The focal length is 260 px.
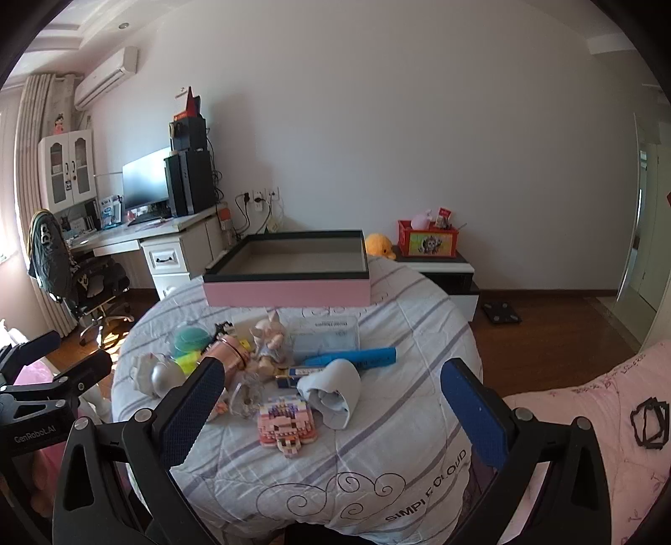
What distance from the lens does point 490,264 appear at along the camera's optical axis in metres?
1.62

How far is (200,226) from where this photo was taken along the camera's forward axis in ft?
4.25

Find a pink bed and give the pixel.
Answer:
(596, 419)

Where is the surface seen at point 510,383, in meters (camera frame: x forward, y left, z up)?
(1.022, -0.918, -0.492)

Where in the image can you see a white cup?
(334, 394)

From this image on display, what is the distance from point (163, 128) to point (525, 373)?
2816 millimetres

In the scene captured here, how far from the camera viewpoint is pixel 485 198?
1.42m

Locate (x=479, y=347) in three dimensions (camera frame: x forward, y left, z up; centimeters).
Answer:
(128.6, -85.4, -34.9)

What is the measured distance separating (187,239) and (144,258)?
114.4cm

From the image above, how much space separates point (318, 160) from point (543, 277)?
1.98 metres

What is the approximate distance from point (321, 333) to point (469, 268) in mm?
1241

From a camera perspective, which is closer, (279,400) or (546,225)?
(279,400)

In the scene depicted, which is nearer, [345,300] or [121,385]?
[121,385]

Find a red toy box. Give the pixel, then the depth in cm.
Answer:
[428, 243], 138.2 cm

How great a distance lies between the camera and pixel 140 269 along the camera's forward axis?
1.92 metres

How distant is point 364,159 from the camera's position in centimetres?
140.4

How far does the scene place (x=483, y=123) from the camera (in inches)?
47.15

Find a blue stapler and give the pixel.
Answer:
[352,357]

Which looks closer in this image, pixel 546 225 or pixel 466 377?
pixel 466 377

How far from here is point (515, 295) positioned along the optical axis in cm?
169.4

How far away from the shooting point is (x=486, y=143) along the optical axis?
1256 millimetres
